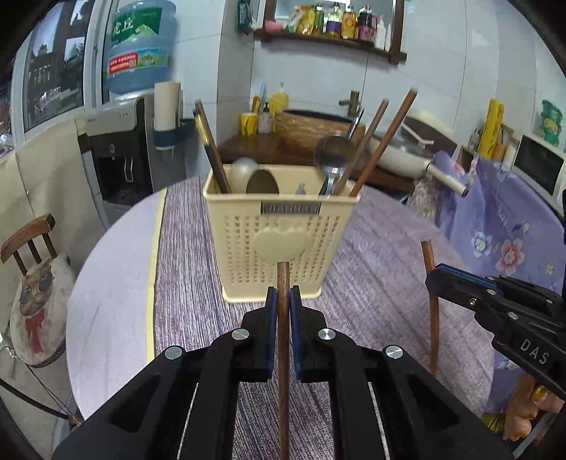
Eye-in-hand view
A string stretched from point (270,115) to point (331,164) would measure 35 inches.
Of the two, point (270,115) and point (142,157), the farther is point (270,115).
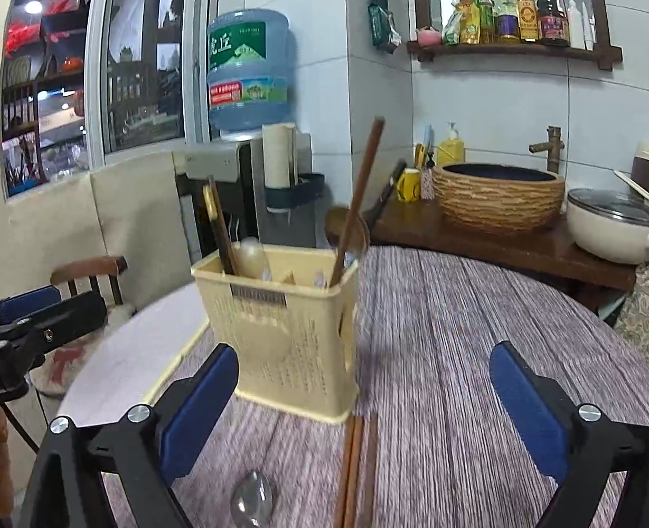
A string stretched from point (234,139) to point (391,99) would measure 21 inches.
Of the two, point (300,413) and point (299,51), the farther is point (299,51).
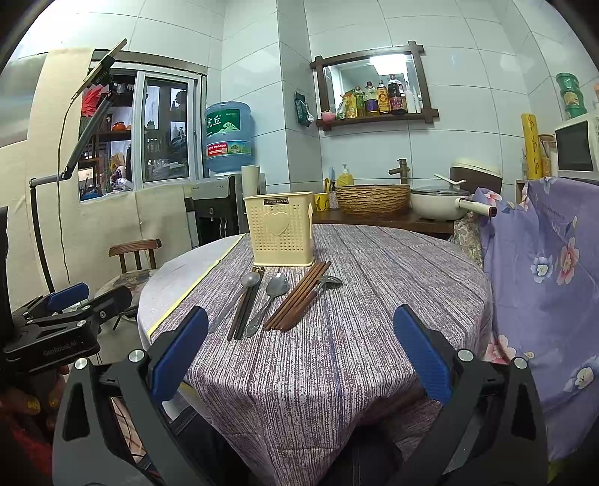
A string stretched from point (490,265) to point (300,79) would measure 56 inches.
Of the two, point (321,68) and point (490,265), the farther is point (321,68).
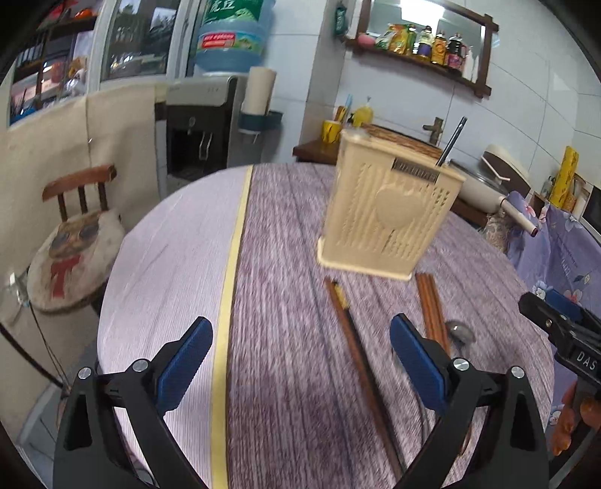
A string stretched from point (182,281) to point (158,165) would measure 33 inches.
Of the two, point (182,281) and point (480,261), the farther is point (480,261).
